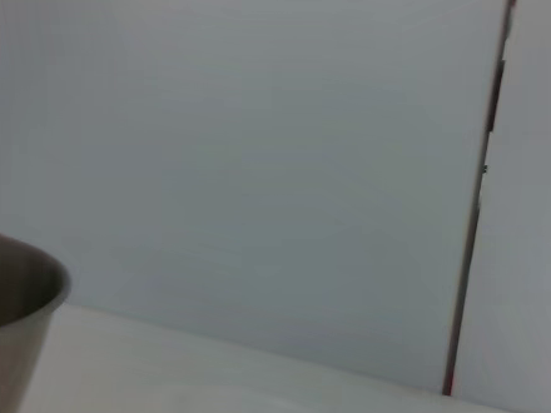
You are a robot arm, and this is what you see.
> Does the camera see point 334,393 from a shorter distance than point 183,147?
Yes.
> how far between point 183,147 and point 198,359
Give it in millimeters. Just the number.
150
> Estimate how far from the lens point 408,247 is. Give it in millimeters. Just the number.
477
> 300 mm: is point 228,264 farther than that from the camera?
Yes.
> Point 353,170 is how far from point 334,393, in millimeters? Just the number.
141
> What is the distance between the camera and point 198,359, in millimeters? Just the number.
493
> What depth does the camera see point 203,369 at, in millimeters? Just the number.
476
